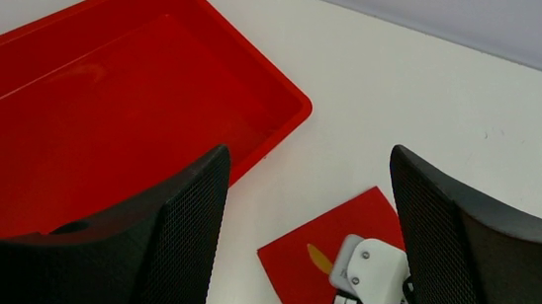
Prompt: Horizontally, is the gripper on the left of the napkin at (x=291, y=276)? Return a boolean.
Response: False

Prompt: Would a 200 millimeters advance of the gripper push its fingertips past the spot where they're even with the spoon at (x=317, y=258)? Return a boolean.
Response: True

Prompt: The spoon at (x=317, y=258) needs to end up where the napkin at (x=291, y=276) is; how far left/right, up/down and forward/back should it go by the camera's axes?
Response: 33 millimeters left, then 18 millimeters down, then 13 millimeters back.

